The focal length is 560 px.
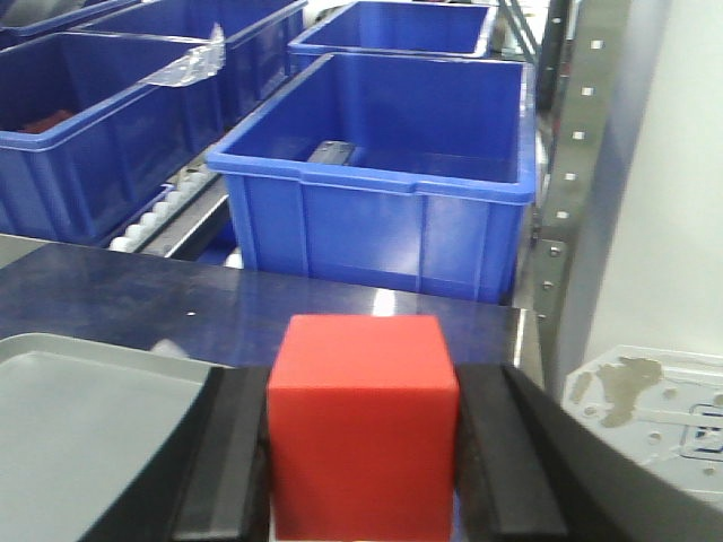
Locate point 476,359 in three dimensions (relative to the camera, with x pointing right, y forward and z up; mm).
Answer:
(109, 526, -102)

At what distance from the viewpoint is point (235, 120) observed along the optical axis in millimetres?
1135

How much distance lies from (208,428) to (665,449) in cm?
95.2

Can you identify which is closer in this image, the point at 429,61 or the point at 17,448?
the point at 17,448

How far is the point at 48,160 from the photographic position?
2.183ft

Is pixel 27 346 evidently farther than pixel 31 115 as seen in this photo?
No

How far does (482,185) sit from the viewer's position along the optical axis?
551 millimetres

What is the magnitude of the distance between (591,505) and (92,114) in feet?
2.556

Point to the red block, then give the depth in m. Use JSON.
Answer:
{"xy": [365, 411], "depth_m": 0.095}

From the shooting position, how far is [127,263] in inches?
26.22

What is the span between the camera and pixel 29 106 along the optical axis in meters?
1.002

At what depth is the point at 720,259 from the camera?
2.492ft

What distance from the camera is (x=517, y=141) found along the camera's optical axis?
0.673 meters

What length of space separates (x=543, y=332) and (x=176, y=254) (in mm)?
503

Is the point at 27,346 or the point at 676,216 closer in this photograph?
the point at 27,346

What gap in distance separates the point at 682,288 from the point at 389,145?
52.2cm

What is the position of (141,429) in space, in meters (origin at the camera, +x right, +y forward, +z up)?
(-0.167, 0.431, -0.137)

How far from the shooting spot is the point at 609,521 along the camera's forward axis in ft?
0.214
